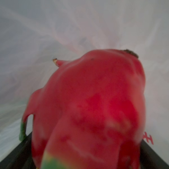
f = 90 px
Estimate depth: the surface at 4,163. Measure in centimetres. About 5.6 cm
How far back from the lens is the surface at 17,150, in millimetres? About 63 mm
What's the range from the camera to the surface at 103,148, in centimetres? About 5.3 cm
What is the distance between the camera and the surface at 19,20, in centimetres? About 21.9 cm
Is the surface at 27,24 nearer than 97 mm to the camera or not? No
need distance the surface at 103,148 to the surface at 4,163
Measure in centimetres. About 5.9 cm
